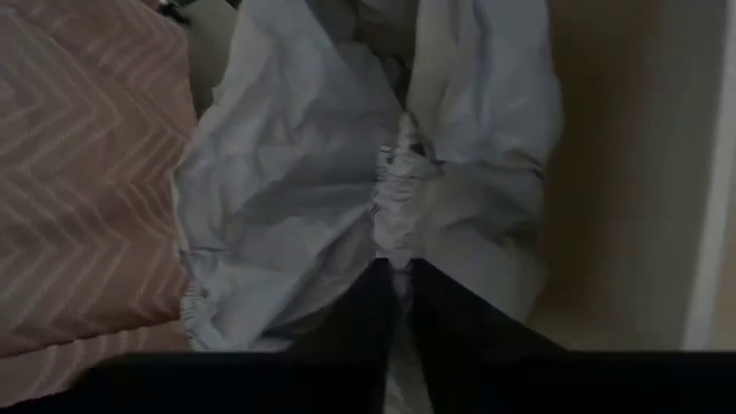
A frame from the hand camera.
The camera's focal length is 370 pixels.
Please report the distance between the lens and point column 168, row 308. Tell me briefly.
Estimated at 944 mm.
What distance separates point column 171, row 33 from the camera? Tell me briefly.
It's 1216 mm away.
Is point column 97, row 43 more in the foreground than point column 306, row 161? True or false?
False
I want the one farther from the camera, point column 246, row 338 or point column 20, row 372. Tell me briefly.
Point column 20, row 372 is farther.
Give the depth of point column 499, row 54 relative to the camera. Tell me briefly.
I'd estimate 131 mm.
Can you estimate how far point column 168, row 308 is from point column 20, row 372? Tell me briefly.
Around 315 mm.
